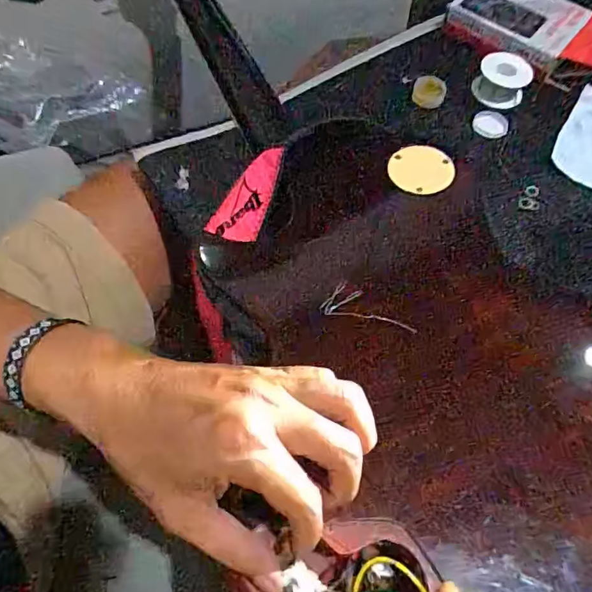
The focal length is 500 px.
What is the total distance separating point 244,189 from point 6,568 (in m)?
0.343

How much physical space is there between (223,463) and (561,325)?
1.310 ft

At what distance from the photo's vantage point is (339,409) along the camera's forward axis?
0.785 ft

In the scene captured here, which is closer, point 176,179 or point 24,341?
point 24,341

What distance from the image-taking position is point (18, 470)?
16.94 inches

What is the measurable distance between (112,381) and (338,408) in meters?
0.113

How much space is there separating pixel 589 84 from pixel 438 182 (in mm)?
284

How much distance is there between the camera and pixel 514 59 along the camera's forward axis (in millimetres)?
523

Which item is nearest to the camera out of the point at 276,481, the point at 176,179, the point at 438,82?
the point at 276,481

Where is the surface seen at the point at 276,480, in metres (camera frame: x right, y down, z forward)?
(-0.009, 0.080, 0.219)

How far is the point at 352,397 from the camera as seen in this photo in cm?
24.0

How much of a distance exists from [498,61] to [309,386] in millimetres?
445

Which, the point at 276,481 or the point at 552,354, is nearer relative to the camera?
the point at 276,481

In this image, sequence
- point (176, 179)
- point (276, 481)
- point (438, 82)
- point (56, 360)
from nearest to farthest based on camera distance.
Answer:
point (276, 481) → point (56, 360) → point (176, 179) → point (438, 82)

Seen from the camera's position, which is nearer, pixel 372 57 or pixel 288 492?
pixel 288 492

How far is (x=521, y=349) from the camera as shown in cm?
50.2

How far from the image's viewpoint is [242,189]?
419mm

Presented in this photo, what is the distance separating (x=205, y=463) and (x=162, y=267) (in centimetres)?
31.3

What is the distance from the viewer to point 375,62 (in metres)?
0.550

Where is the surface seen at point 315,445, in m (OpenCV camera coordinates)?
(0.009, 0.068, 0.230)

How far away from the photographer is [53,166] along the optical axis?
63.9cm

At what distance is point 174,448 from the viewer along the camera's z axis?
0.224 meters

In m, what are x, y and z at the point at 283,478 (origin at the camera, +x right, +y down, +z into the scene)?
(-0.005, 0.080, 0.221)
